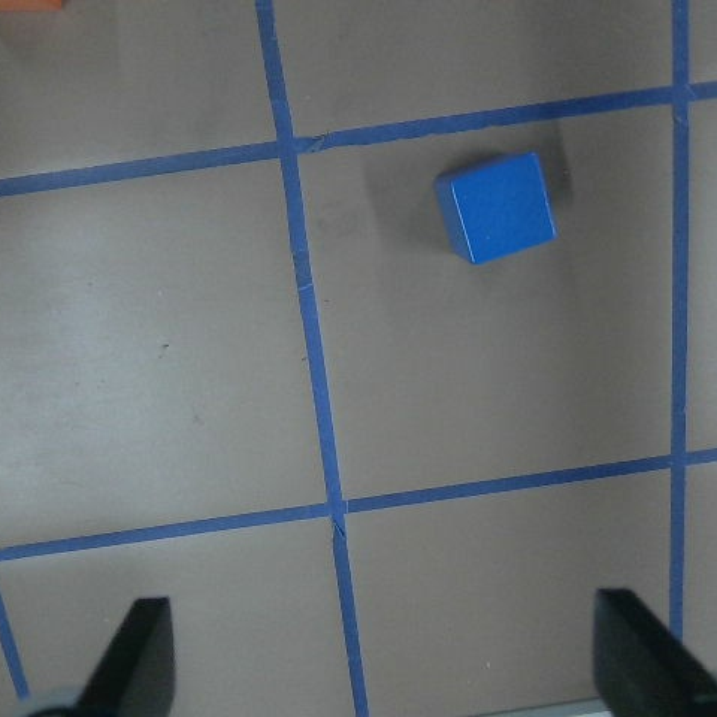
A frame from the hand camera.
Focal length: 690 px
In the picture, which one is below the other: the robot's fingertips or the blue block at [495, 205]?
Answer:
The robot's fingertips.
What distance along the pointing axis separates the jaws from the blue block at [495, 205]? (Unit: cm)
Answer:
22.9cm.
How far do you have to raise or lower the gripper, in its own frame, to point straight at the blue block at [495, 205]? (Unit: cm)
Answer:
Up 12.1cm.
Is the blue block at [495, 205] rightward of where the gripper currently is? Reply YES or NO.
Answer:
YES.
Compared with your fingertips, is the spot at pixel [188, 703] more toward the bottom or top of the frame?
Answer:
Bottom.
